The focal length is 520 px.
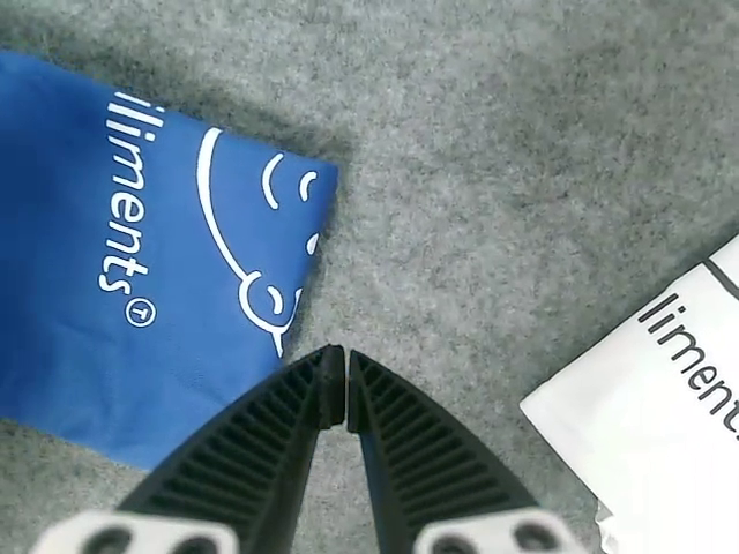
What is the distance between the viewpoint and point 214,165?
210 mm

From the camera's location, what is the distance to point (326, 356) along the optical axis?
128mm

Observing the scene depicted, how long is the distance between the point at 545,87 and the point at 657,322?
11.1 centimetres

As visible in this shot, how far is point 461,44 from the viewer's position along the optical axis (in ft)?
0.692

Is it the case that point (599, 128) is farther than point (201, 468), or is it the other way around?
point (599, 128)

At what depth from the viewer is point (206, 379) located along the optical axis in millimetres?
236

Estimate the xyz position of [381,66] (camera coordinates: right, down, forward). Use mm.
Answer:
(0, -86, 212)

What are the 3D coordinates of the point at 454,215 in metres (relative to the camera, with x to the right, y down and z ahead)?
(0.032, -0.027, 0.227)

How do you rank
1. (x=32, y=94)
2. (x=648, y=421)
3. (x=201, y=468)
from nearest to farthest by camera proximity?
(x=201, y=468), (x=32, y=94), (x=648, y=421)

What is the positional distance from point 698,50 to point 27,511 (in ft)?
1.234

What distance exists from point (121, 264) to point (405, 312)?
0.407 feet

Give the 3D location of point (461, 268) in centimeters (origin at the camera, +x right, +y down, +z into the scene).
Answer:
(3.6, -0.4, 23.3)

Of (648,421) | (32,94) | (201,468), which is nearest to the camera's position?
(201,468)

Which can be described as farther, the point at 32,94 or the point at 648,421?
the point at 648,421

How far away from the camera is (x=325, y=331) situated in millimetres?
240

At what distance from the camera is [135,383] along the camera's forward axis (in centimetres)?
23.6

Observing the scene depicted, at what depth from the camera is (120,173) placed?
0.695 feet

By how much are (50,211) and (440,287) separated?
16.7 centimetres

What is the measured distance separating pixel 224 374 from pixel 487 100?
0.165 metres

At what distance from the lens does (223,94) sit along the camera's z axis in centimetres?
21.4

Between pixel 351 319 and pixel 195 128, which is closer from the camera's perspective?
pixel 195 128

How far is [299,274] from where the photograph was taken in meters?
0.223

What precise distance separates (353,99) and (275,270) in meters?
0.079
